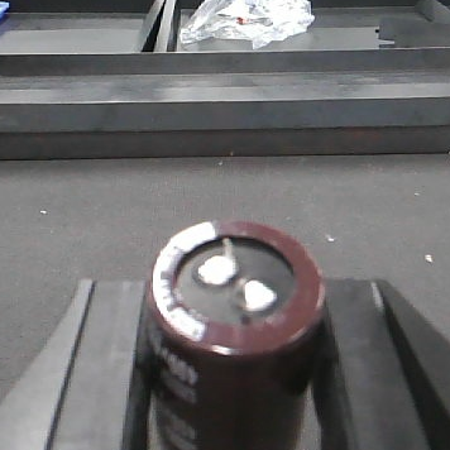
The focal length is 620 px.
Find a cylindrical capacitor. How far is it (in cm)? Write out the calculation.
Pixel: (234, 298)
Endpoints: (152, 350), (314, 350)
Size in pixels = 314 - 152 = 162 px
Real size ≈ 2.5 cm
Distance from the camera = focal length · real size / size in pixels = 620 · 2.5 / 162 = 9.6 cm
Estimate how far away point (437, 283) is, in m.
0.574
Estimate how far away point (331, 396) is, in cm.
9.2
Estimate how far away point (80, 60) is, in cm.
99.4
